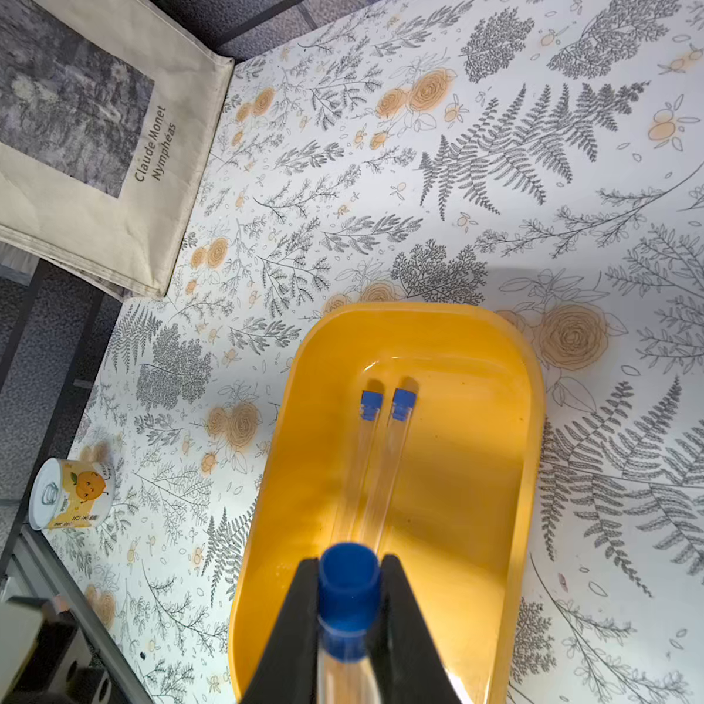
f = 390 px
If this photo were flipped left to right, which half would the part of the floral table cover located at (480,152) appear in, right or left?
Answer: Left.
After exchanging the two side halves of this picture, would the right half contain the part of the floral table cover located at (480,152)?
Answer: No.
